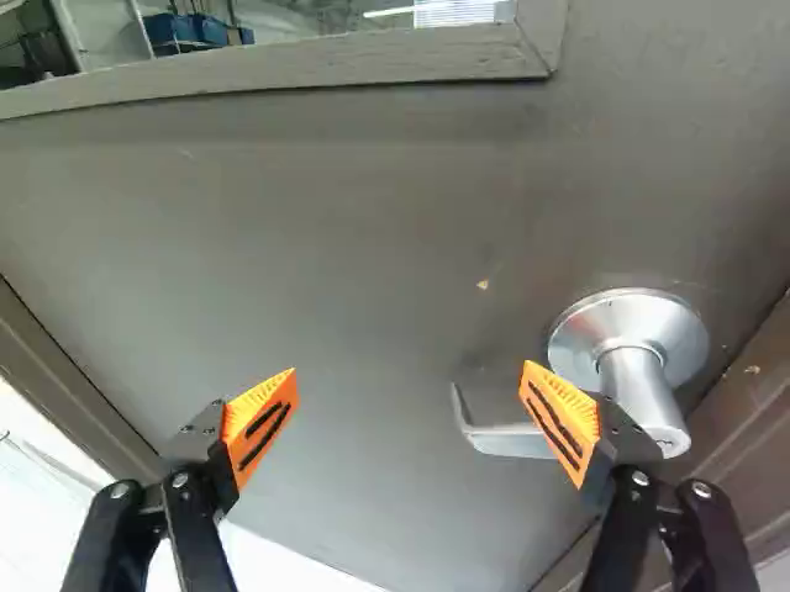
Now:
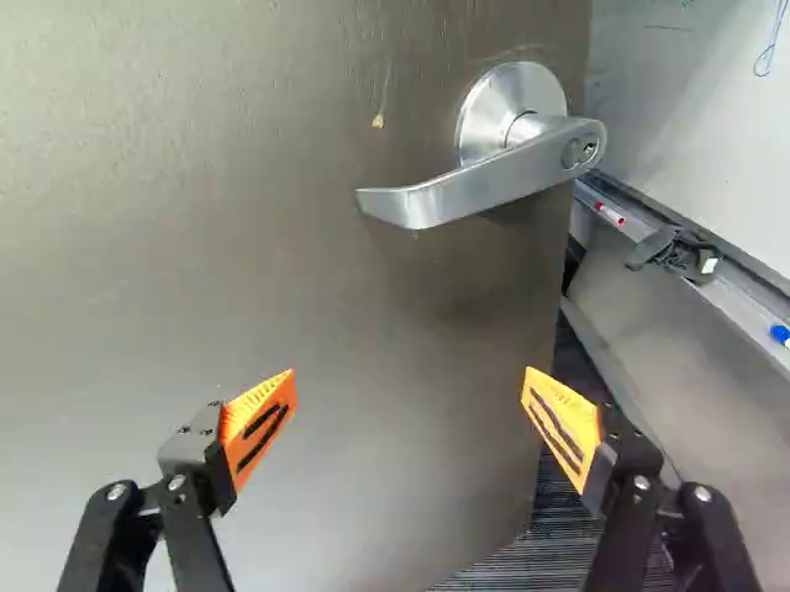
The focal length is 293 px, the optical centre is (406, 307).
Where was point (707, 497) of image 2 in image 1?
on the gripper
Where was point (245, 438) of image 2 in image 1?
on the gripper
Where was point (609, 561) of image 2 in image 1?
on the gripper
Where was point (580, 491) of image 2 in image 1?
on the gripper
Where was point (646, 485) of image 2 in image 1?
on the gripper
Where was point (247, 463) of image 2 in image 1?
on the gripper
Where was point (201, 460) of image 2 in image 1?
on the gripper
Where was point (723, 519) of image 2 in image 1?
on the gripper
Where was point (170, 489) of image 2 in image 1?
on the gripper
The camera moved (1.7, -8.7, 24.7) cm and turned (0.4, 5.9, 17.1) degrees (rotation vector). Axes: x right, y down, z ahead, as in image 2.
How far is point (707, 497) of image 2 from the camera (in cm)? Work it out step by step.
In image 1: it moves with the camera, so can't triangulate
Estimated depth: about 9.4 cm
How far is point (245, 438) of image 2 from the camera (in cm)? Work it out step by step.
In image 1: it moves with the camera, so can't triangulate
Estimated depth: about 12.8 cm
